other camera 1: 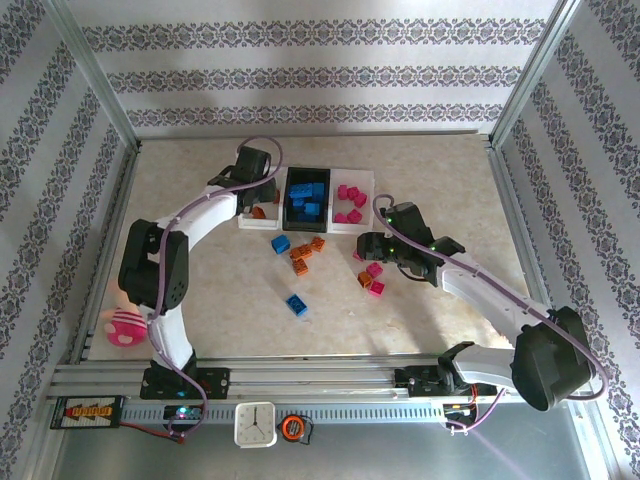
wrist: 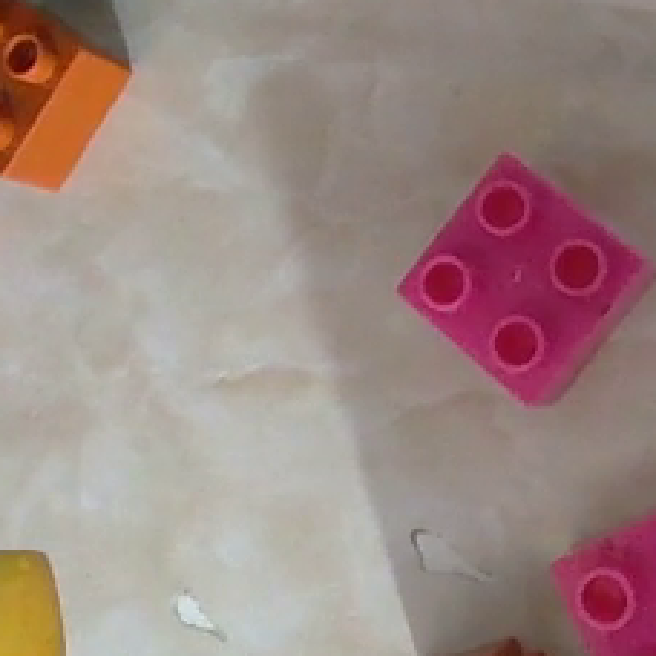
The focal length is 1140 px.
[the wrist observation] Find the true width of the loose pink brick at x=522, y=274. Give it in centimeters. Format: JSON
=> {"answer_cm": 3.3}
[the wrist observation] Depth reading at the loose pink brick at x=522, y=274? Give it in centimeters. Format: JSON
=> {"answer_cm": 19.1}
